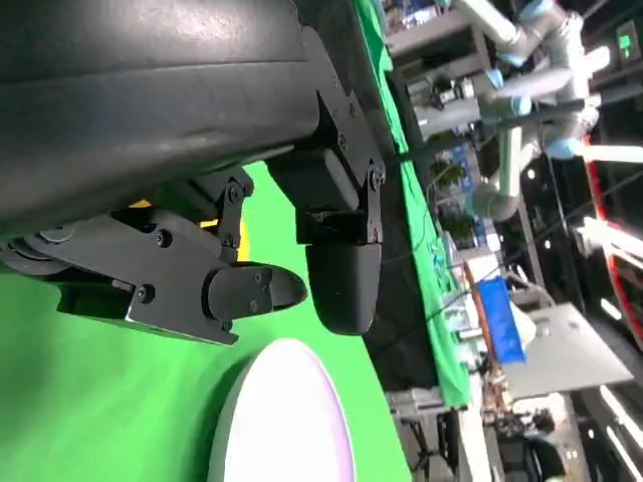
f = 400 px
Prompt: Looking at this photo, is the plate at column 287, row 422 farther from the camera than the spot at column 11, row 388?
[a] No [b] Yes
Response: [b]

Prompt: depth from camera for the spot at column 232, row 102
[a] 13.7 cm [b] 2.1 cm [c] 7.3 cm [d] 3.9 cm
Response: [c]

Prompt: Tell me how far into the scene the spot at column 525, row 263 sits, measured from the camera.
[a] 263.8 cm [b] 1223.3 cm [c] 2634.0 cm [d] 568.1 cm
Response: [d]

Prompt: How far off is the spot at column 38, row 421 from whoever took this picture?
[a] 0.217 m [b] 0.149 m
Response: [b]

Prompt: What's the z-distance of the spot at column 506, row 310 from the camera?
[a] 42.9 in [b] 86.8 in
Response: [a]

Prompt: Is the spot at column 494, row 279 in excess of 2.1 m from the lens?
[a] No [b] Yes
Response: [a]

